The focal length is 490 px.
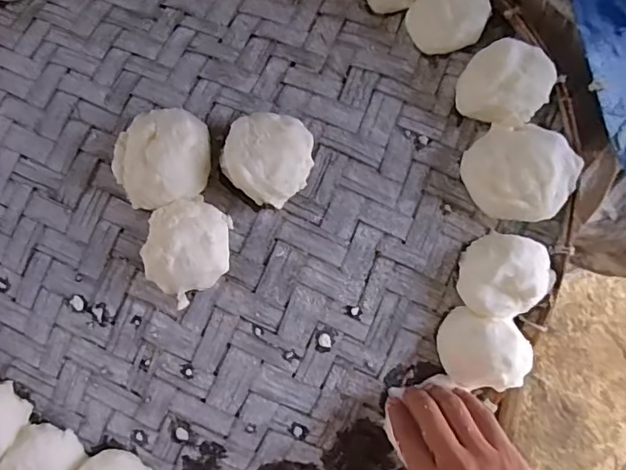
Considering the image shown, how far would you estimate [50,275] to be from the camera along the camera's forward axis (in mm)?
442

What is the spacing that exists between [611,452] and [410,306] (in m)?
0.94

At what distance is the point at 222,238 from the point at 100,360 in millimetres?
168

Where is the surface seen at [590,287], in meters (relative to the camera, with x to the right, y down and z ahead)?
(0.555, 0.105, 1.146)

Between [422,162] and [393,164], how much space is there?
0.096 feet

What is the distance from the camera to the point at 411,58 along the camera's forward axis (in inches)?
20.23

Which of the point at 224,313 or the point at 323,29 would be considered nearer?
the point at 224,313

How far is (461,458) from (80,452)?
0.34 meters

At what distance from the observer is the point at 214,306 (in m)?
0.45

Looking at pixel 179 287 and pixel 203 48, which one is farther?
pixel 203 48

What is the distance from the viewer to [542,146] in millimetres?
460

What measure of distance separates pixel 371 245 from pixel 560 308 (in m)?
0.82

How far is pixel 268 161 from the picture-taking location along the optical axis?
0.42 metres

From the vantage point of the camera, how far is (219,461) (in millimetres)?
471

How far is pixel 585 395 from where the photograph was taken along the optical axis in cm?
116.3

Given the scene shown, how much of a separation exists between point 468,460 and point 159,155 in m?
0.34

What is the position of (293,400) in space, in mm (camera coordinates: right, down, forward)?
(-22, 152, 467)

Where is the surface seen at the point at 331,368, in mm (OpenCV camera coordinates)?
(12, 122, 474)

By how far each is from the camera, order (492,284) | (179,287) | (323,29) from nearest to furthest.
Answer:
(179,287), (492,284), (323,29)

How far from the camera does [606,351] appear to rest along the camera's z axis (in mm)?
1168

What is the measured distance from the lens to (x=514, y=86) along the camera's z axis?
466 millimetres

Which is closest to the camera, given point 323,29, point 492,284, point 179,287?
point 179,287

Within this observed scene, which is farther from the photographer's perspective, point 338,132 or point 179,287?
point 338,132
